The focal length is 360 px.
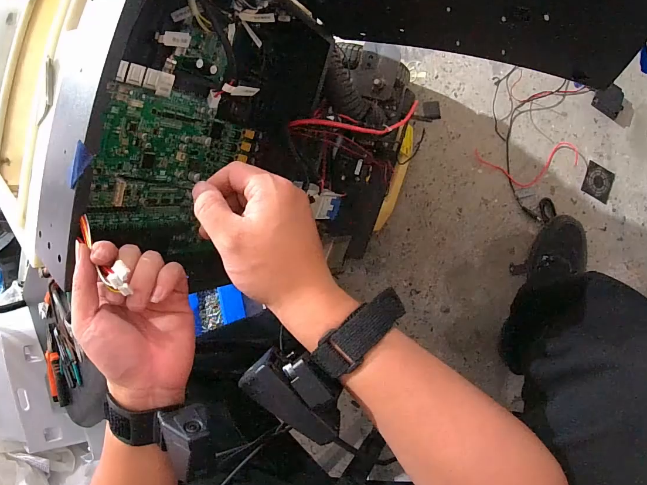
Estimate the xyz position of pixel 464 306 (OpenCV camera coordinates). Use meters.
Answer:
(0.281, 0.124, 0.667)

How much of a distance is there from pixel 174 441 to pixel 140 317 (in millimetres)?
94

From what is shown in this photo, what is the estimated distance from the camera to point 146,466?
217 mm

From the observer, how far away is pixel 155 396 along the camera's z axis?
0.217 m

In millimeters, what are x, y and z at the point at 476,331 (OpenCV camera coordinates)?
(306, 172, 653)

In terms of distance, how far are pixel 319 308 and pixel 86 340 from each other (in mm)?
153

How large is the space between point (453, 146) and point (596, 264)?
14.19 inches

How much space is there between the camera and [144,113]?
27.0 centimetres

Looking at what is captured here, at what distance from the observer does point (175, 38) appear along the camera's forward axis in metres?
0.280

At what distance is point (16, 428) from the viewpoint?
62.2cm

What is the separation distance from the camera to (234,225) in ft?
0.692

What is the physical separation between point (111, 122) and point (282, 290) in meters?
0.193

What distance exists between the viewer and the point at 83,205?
21.9cm

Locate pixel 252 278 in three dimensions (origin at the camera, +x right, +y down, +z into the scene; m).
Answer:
(-0.042, 0.021, 0.211)

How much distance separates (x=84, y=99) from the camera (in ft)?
0.650

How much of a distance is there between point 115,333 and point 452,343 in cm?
63.3

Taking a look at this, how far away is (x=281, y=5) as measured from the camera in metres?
0.321
